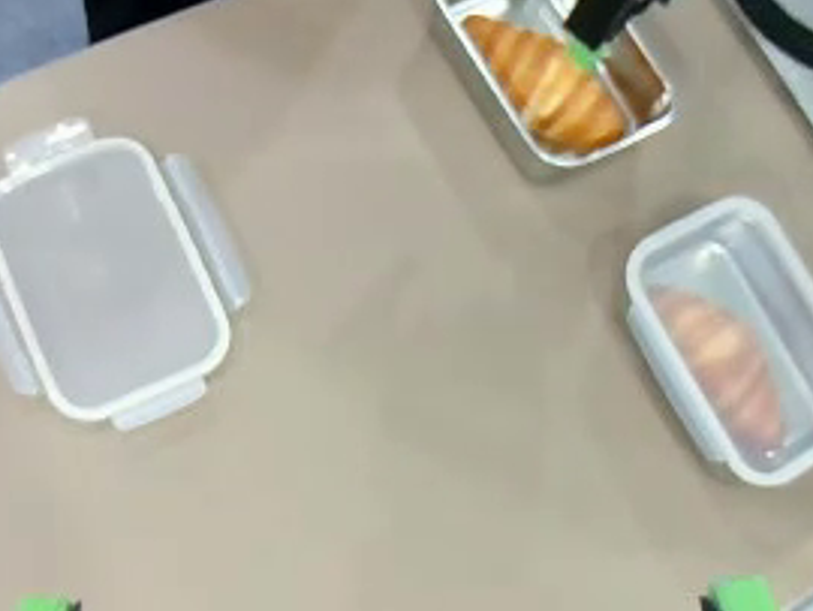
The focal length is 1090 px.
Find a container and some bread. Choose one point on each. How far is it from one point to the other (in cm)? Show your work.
Container: pixel (727, 254), depth: about 79.8 cm
Bread: pixel (564, 103), depth: about 77.9 cm
Offset across the image: about 16.7 cm
Depth offset = 79.8 - 77.9 = 1.9 cm
Total distance = sqrt(offset across the image^2 + depth offset^2) = sqrt(16.7^2 + 1.9^2) = 16.8 cm
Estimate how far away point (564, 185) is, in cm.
80.3
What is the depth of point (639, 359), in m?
0.773
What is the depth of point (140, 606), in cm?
66.9
